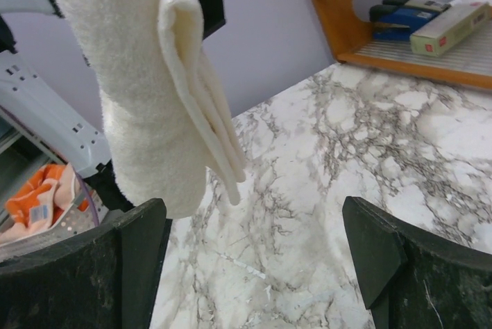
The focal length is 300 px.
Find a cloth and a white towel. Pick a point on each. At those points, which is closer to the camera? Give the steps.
Cloth: pixel (42, 199), depth ≈ 65.4 cm
White towel: pixel (138, 33), depth ≈ 11.0 cm
Comparison: 11.0 < 65.4
Closer to the camera: white towel
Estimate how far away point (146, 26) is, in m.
0.11
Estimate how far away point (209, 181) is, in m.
0.58
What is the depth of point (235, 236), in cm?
43.5
